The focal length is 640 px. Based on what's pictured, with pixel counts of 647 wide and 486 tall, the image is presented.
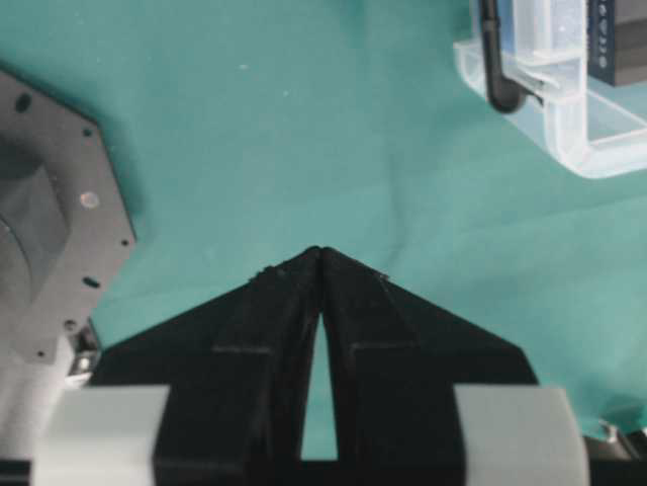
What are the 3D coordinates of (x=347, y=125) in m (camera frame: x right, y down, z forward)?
(0.023, -0.078, 0.445)

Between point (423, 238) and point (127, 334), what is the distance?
241 mm

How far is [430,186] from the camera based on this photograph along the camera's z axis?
1.566 ft

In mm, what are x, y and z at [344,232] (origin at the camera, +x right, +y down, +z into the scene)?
(23, -4, 486)

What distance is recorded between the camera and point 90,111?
418mm

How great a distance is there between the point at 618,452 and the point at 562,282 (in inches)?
8.06

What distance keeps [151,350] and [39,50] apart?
0.36 metres

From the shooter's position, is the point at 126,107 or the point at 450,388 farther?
the point at 126,107

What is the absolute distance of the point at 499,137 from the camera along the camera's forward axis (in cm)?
46.6

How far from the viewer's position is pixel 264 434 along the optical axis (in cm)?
9.0

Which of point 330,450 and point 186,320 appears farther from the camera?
point 330,450

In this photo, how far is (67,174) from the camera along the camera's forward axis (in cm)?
41.9

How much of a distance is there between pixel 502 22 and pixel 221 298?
271mm

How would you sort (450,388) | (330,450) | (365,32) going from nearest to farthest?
(450,388) → (365,32) → (330,450)

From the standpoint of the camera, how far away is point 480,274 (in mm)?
520

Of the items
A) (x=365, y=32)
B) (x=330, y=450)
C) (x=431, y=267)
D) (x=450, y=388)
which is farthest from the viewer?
(x=330, y=450)

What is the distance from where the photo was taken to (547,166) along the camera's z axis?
48.3 centimetres

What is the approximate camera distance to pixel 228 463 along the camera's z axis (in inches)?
3.25

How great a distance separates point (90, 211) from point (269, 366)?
1.226ft

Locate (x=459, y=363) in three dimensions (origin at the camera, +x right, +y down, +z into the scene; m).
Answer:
(0.020, 0.018, 0.090)

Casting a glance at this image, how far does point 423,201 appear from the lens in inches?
19.00

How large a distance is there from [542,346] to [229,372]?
52.4cm

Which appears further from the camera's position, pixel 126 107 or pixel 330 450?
pixel 330 450
